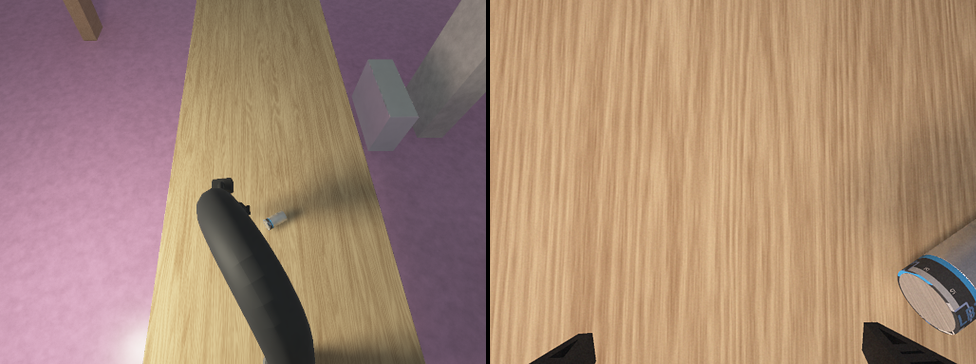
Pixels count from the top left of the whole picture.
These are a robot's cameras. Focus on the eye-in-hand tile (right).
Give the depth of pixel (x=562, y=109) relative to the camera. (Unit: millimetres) The z-distance from the camera to pixel (x=562, y=109) is 156 millimetres.
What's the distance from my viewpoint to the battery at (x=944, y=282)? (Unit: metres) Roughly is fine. In this image, the depth of the battery at (x=944, y=282) is roughly 0.15 metres.
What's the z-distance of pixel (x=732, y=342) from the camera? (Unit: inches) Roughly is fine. From the viewpoint of this photo, pixel (x=732, y=342) is 6 inches away.
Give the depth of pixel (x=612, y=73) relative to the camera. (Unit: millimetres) The camera is separated from pixel (x=612, y=73) by 162 millimetres.
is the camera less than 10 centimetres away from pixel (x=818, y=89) nope
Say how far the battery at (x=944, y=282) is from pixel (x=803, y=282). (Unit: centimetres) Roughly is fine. The straight-line distance between the battery at (x=944, y=282) and pixel (x=803, y=282) is 6 centimetres.
